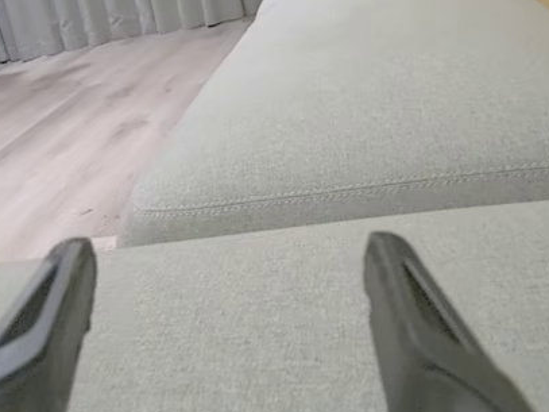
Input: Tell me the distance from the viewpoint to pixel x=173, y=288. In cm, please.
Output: 39.6 centimeters
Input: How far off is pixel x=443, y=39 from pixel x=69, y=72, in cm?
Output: 274.2 centimeters
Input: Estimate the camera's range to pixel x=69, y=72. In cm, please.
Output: 327.0 centimeters
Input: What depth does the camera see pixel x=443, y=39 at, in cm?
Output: 87.4 centimeters
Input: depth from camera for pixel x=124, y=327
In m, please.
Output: 0.363 meters
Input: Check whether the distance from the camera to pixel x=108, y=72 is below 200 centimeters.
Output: no
